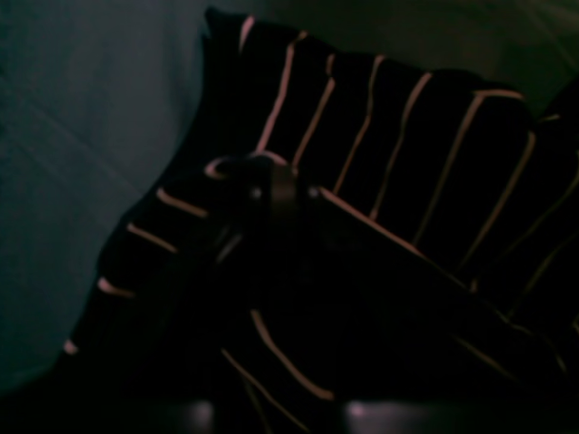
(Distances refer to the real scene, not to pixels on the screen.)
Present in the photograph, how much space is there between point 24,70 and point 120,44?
0.05 metres

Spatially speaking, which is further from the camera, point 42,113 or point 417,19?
point 417,19

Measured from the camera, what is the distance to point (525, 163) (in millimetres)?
155

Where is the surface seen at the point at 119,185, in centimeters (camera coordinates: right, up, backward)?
(-9.2, 1.7, -17.4)

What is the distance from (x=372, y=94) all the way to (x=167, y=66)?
11.8cm

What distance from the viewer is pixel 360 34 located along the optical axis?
0.737ft

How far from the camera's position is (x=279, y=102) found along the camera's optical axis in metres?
0.17

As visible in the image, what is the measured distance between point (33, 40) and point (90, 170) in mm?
77

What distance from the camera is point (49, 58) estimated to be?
0.17 meters

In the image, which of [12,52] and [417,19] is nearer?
[12,52]

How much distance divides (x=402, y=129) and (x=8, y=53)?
0.21m

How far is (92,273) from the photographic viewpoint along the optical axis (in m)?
0.17

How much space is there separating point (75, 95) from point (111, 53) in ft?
0.10

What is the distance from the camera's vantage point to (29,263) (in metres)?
0.16

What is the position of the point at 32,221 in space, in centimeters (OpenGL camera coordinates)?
(-13.0, -0.2, -16.1)

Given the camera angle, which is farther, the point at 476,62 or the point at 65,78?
the point at 476,62

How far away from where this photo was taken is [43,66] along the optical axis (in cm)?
17.2

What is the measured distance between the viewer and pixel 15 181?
16.2cm

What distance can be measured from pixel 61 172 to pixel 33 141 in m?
0.02

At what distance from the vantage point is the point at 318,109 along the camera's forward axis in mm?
174

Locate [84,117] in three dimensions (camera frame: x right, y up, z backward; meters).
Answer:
(-0.111, 0.054, -0.174)
